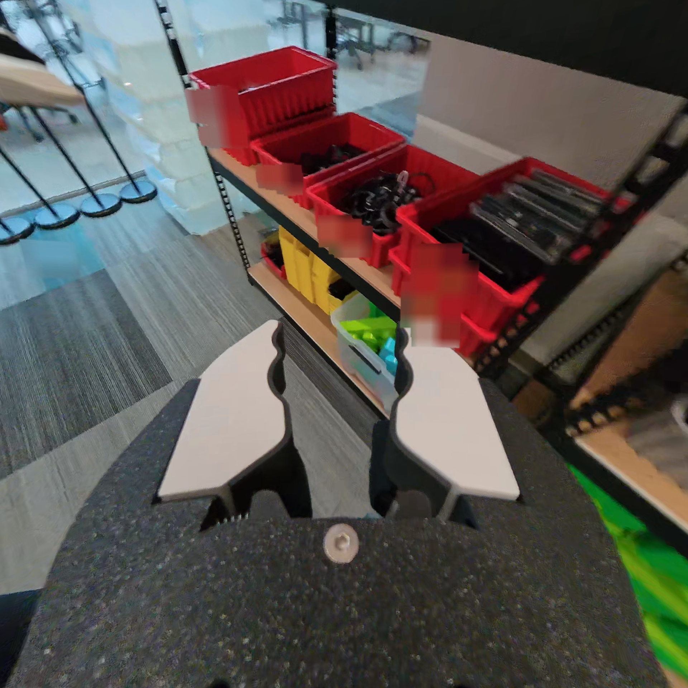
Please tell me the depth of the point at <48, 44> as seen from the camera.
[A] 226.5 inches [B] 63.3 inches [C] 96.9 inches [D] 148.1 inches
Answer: C
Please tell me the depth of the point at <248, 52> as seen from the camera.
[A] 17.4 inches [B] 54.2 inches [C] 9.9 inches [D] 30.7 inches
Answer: B
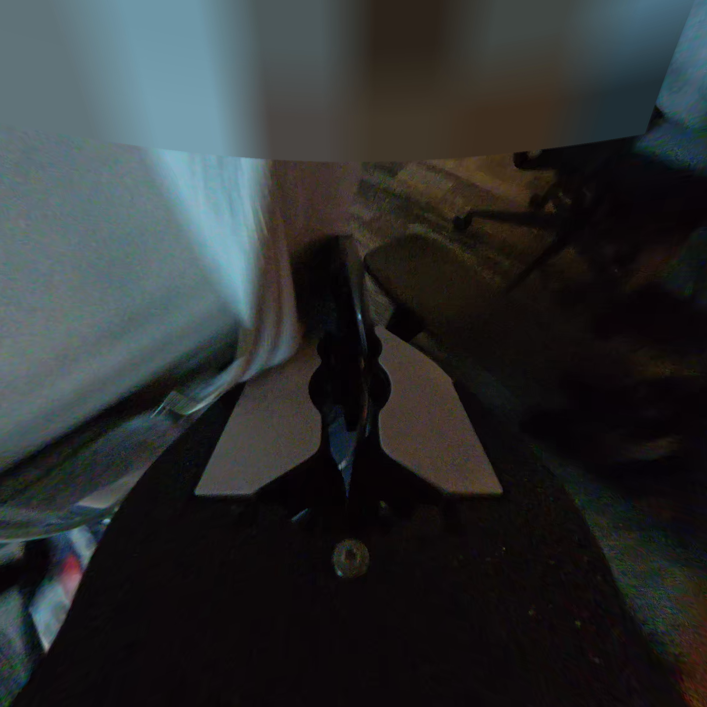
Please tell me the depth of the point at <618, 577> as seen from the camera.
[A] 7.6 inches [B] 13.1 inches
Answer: A
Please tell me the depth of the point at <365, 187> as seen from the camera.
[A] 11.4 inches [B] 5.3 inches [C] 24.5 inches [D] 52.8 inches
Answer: D
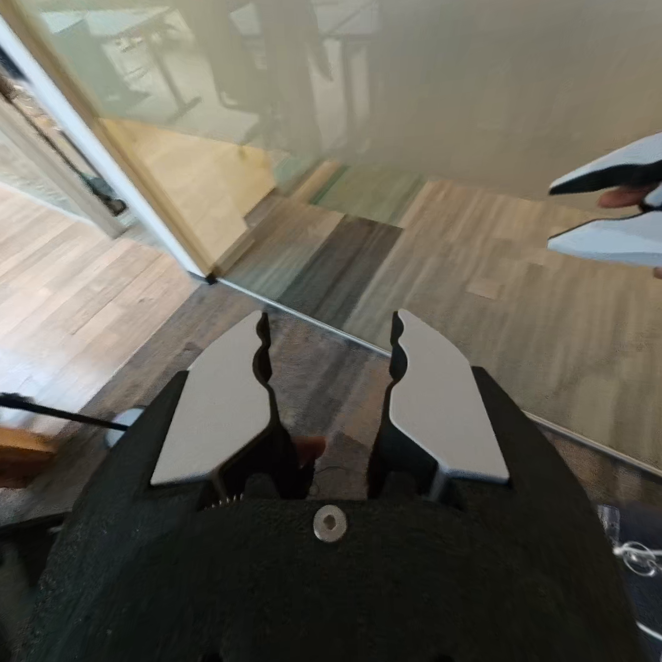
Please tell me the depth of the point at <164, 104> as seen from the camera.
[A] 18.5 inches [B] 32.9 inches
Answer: B
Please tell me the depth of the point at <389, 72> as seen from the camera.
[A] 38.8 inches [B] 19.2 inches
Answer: B
